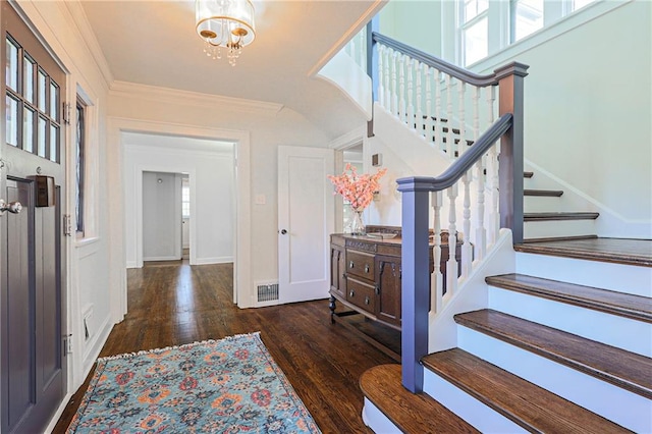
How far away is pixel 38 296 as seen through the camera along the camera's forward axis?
154 cm

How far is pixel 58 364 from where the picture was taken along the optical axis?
5.90ft

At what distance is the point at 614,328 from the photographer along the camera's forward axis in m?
1.26

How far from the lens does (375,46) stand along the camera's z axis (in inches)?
131

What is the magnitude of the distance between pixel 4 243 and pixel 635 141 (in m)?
3.74

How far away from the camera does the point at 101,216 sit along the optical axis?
289 cm

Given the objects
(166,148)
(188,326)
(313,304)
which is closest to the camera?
(188,326)

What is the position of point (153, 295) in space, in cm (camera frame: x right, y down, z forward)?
(-232, 106, 423)

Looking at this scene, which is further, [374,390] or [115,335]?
[115,335]

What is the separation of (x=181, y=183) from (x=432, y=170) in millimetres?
6851

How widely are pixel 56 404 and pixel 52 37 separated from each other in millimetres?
1983

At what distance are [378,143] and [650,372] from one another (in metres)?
2.69

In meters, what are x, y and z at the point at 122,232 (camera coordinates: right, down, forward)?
(-2.15, 0.17, 3.33)

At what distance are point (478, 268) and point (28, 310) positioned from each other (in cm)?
221

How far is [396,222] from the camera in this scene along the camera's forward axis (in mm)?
3197

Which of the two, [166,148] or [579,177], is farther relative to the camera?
[166,148]

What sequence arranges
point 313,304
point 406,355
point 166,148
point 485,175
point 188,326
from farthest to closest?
point 166,148 → point 313,304 → point 188,326 → point 485,175 → point 406,355

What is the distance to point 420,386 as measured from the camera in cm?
152

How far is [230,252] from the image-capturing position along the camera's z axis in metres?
7.30

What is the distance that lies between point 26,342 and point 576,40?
164 inches

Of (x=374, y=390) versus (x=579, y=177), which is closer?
(x=374, y=390)

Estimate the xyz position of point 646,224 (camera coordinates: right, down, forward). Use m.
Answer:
(2.29, 0.05, 2.25)

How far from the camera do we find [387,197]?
3.31 meters
